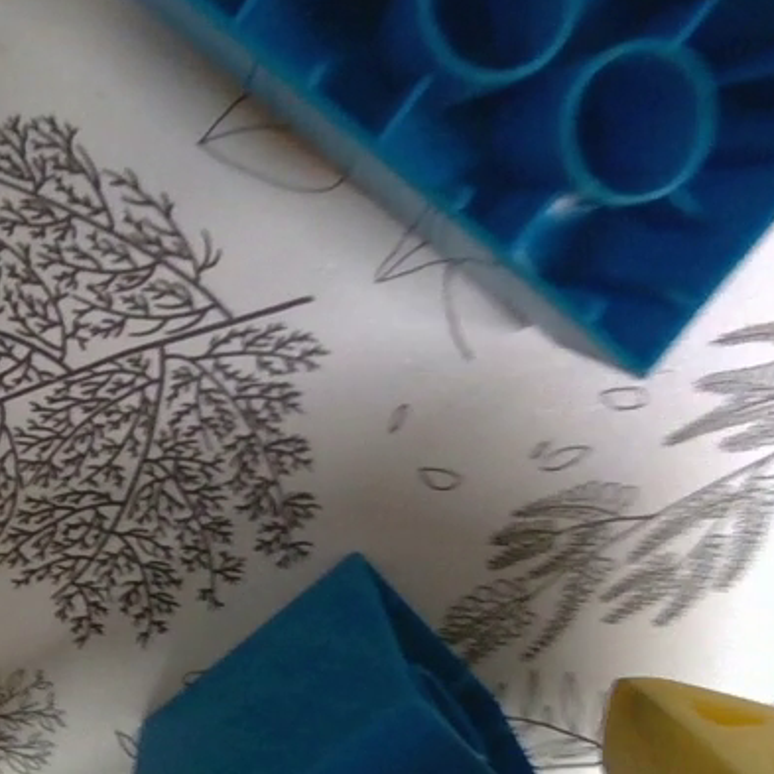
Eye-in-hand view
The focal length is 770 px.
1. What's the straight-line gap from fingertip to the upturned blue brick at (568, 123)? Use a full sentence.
The separation between the fingertips and the upturned blue brick at (568, 123) measures 2.8 inches.
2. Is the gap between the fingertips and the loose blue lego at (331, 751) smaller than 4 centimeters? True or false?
True.
